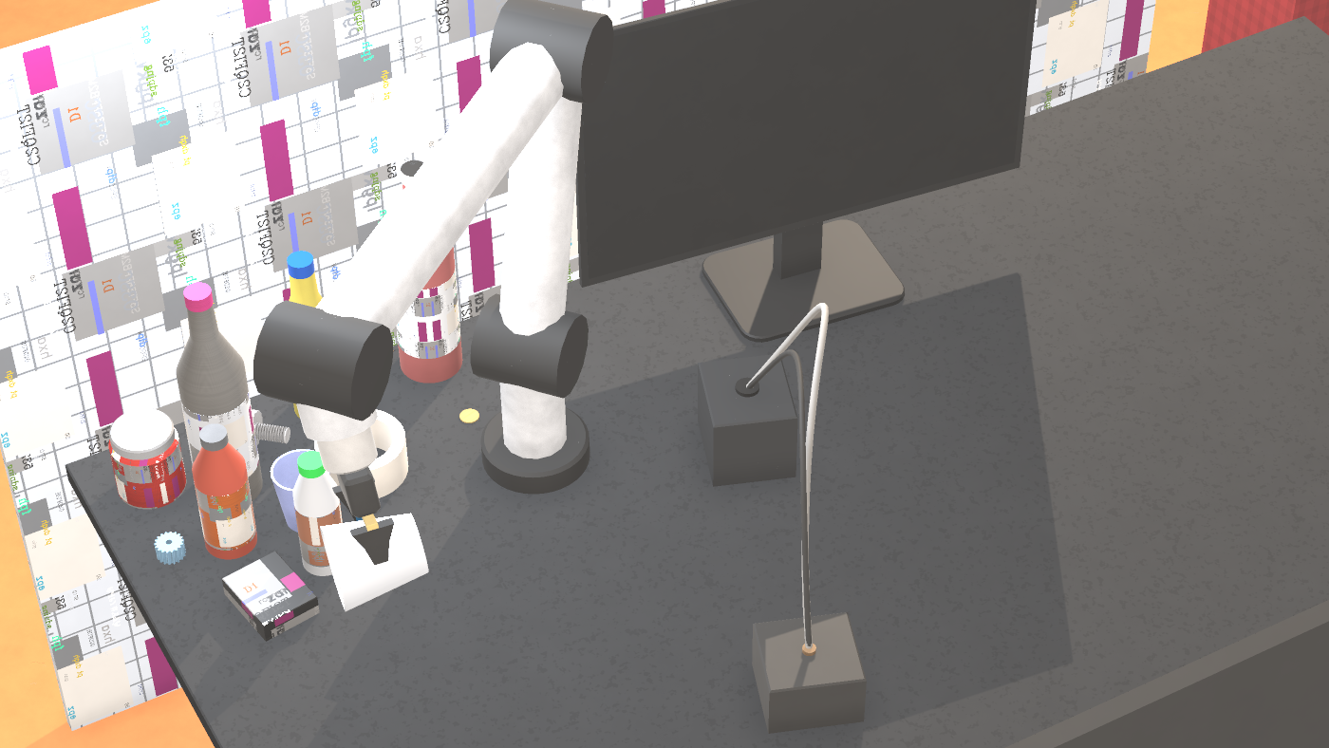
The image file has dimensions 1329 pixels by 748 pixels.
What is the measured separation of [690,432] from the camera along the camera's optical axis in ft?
10.60

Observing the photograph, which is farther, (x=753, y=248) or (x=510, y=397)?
(x=753, y=248)

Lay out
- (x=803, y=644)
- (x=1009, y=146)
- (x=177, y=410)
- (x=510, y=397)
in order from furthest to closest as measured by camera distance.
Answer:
(x=177, y=410), (x=1009, y=146), (x=510, y=397), (x=803, y=644)

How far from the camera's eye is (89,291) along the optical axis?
137.48 inches

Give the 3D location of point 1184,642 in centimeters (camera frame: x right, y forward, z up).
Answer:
(56.8, 298.3, -29.3)

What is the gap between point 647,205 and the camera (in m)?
3.23

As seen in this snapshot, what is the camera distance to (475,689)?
2943mm

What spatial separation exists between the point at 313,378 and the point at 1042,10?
1782 mm

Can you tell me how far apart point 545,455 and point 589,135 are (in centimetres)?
37.1

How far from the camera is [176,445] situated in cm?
311.1

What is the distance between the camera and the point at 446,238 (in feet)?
9.00

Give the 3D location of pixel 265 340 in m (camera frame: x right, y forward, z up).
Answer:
(-0.384, 2.630, 0.032)

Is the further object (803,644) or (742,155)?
(742,155)

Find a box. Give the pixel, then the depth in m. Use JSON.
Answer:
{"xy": [271, 595], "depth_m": 3.008}

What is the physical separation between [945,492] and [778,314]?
0.35 meters

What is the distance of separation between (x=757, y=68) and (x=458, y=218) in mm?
547

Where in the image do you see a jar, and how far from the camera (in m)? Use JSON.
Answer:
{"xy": [146, 458], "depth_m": 3.087}

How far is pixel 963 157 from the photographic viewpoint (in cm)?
338.4

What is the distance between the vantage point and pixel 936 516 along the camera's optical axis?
3.12 m
